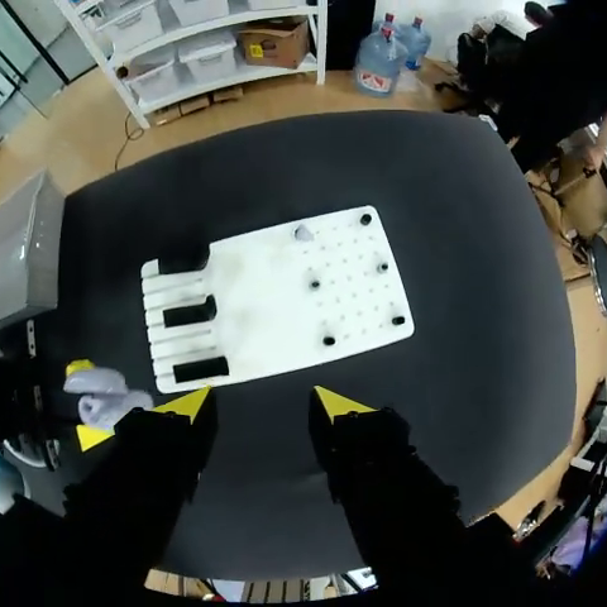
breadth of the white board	16.0 cm
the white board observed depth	28.6 cm
